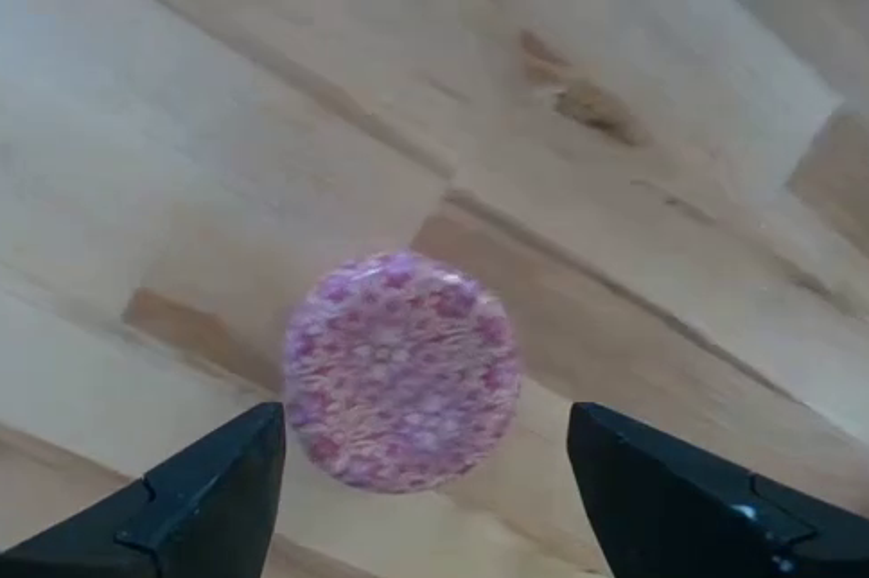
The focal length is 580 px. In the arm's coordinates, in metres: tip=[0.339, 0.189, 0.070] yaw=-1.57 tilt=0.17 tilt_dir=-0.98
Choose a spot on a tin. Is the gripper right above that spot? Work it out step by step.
Tin: pixel (401, 370)
Going straight down, the gripper lands at: (407, 363)
Offset right in the image ≈ -0.002 m
Offset up in the image ≈ -0.002 m
Image right, in the arm's axes = (cos(yaw), sin(yaw)) = (cos(-1.57), sin(-1.57)) = (0.001, -1.000)
Image up, in the arm's axes = (-sin(yaw), cos(yaw)) = (1.000, 0.001)
Move = offset right × image right + offset up × image up = -0.002 × (0.001, -1.000) + (-0.002) × (1.000, 0.001) = (-0.002, 0.002) m
Goal = tip + move = (0.339, 0.189) + (-0.002, 0.002) = (0.337, 0.191) m
Length of the move = √((-0.002)² + 0.002²) = 0.003 m
Lined up (within 0.02 m)? 0.003 < 0.02, so yes
